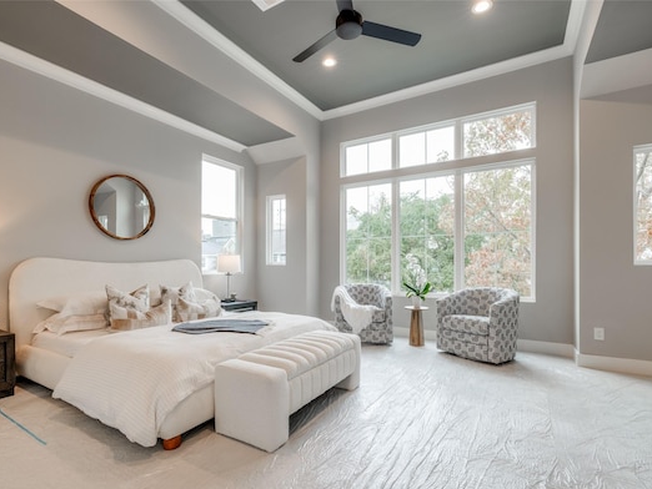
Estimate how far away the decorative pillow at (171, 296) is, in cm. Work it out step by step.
Endpoints: (172, 287), (173, 309)
Physical size ≈ 25.7 cm
Size in the image = √((173 - 172)² + (309 - 287)²) = 22 px
Focal length ≈ 340 px
Distance from the camera = focal length · physical size / size in the image = 340 · 25.7 / 22 = 397.2 cm
